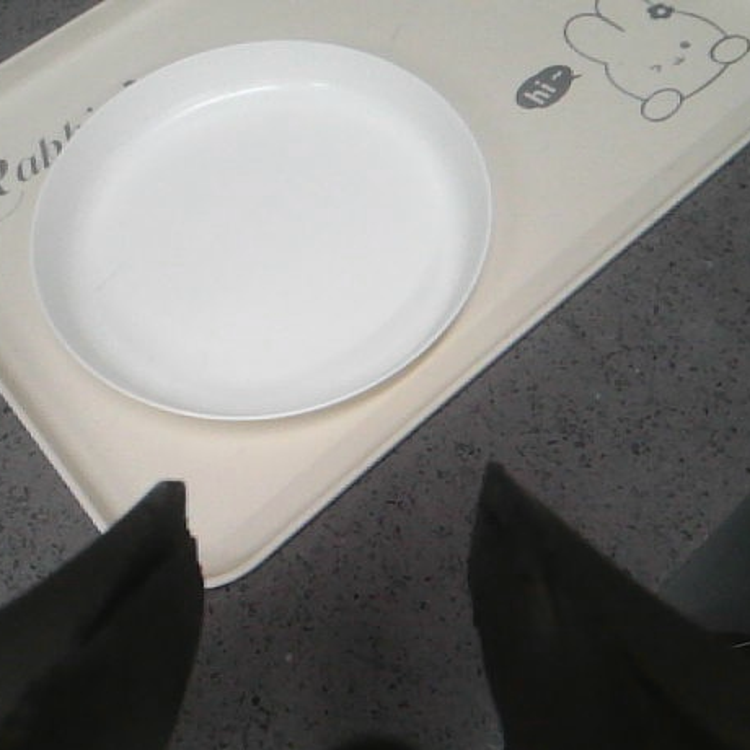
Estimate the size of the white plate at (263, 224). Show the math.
True span ≈ 18.4 cm
Edge pixels: (35, 229), (489, 229)
Apparent span = 489 - 35 = 454 px
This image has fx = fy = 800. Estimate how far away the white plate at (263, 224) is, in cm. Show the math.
Depth = focal length · true span / apparent span = 800 · 18.4 / 454 = 32.4 cm
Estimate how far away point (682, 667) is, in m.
0.07
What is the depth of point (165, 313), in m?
0.32
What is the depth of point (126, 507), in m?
0.29
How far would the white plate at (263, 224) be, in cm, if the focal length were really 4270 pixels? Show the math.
Depth = focal length · true span / apparent span = 4270 · 18.4 / 454 = 173.1 cm
